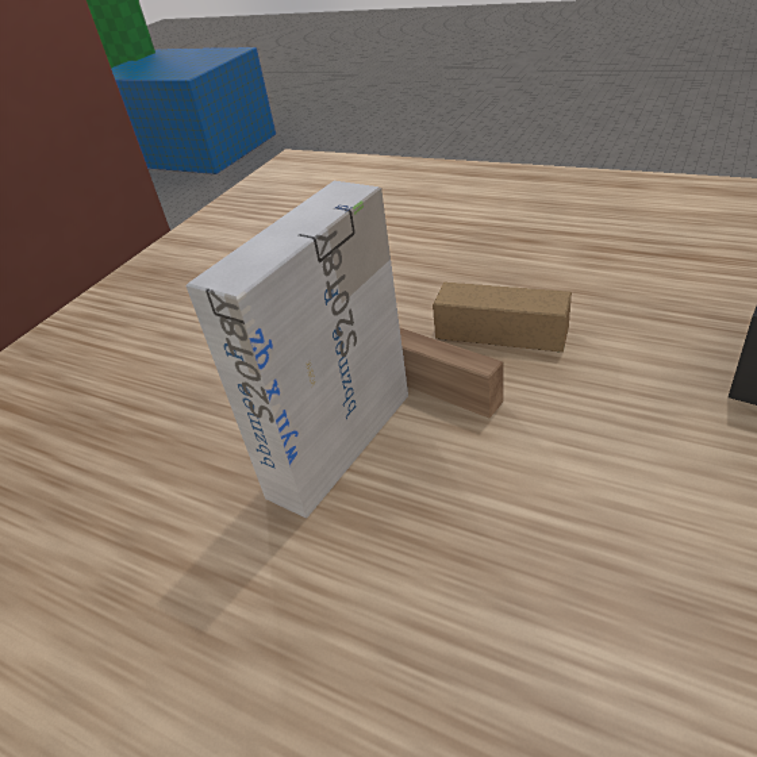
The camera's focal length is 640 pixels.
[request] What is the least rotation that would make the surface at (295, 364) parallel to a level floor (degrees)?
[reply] 90
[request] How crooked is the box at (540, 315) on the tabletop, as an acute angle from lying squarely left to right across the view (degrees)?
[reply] 20
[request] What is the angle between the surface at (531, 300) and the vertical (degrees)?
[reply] 90
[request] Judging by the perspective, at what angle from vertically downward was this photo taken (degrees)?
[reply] 50
